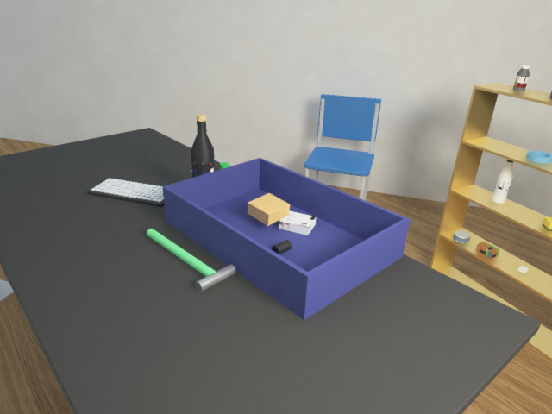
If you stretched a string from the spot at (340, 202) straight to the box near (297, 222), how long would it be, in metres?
Somewhere around 0.14 m.
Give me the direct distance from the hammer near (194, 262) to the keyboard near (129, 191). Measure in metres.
Best guess: 0.53 m.
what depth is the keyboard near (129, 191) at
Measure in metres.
1.49 m from the camera.
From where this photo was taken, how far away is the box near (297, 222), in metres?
About 1.31 m from the camera.
